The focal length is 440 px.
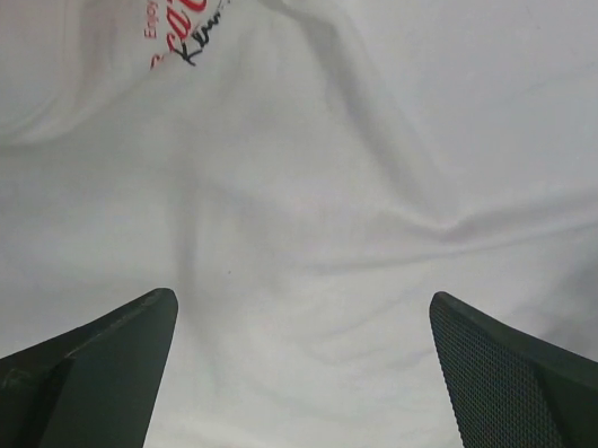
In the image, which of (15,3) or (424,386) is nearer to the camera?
(15,3)

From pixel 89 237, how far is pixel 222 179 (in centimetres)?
6.2

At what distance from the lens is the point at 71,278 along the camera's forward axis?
0.190 metres

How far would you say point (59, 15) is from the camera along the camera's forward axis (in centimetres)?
15.9

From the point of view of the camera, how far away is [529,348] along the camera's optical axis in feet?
0.300

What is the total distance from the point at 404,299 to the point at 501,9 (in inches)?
6.64

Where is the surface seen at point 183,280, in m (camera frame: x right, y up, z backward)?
(-0.055, -0.027, -0.211)

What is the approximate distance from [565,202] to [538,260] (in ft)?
0.146

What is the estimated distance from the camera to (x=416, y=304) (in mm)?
281

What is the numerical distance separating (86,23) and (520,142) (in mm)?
238

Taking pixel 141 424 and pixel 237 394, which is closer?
pixel 141 424

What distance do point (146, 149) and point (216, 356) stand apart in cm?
11.4

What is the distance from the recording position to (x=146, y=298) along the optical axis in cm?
13.2

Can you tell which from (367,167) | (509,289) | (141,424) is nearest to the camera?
(141,424)

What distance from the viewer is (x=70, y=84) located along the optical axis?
0.167 meters

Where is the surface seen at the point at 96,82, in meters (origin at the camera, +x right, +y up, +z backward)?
(-0.077, 0.053, -0.170)

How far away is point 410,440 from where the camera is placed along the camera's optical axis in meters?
0.332

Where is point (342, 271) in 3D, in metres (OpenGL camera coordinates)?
(0.024, -0.027, -0.248)

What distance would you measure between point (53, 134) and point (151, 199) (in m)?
0.044

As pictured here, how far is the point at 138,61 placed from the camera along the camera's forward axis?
0.568 ft

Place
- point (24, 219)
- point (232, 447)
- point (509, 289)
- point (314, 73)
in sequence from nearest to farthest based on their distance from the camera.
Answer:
point (24, 219) < point (314, 73) < point (232, 447) < point (509, 289)

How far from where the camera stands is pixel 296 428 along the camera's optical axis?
0.277m
